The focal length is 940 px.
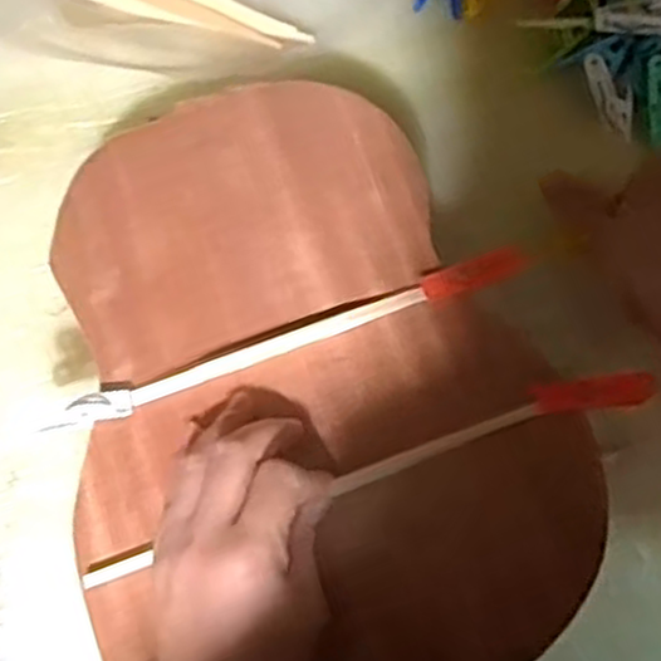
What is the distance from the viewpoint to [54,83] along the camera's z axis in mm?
596

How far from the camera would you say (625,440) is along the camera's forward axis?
0.535m

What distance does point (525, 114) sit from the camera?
58.4 centimetres

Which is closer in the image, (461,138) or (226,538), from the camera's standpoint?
(226,538)

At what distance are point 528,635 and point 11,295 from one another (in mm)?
333

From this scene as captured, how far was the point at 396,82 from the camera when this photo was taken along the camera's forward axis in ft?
1.927

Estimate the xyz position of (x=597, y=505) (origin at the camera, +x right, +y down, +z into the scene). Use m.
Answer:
(0.126, 0.082, 0.454)

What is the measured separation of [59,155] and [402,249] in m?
0.227

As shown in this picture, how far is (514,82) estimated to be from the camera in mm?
587

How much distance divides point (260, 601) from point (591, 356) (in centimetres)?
26.8

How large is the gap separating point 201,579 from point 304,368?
0.126 meters

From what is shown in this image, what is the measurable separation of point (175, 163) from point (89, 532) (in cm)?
19.4

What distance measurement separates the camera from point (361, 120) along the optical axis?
0.505 metres

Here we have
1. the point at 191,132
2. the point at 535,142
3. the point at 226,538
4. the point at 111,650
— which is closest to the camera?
the point at 226,538

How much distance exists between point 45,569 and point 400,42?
1.243 feet

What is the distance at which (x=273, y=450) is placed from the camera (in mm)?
435

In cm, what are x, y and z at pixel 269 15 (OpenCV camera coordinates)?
(-3.9, -20.0, 58.4)

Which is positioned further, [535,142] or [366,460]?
[535,142]

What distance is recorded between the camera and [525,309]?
0.573 metres

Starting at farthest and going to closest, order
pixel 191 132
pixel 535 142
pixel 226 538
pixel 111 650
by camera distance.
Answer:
1. pixel 535 142
2. pixel 191 132
3. pixel 111 650
4. pixel 226 538

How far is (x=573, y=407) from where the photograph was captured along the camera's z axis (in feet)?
1.507

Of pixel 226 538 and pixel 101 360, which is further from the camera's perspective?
pixel 101 360

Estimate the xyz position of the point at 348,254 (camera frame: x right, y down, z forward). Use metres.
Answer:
(0.010, -0.040, 0.490)
